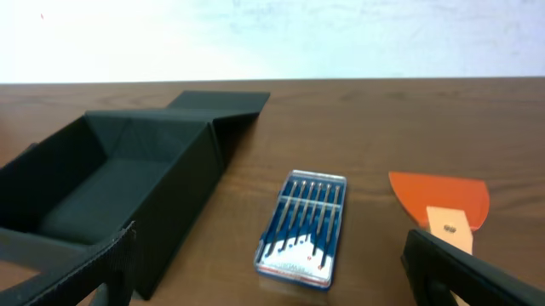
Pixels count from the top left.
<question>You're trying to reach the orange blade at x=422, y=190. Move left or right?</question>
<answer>Right</answer>
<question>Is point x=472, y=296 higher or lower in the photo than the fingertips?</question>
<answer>Lower</answer>
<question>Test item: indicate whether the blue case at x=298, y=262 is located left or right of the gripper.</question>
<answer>Right</answer>
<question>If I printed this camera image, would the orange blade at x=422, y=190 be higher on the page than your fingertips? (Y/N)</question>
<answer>Y</answer>
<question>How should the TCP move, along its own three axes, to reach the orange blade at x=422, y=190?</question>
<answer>16.6 cm to the right, 9.2 cm down, 18.5 cm forward</answer>
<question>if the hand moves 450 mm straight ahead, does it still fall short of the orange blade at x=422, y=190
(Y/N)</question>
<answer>N</answer>
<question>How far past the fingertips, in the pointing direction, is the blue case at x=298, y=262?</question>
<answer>Approximately 12.1 cm</answer>
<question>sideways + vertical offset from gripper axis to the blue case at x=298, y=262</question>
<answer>2.6 cm to the right, 13.1 cm down</answer>
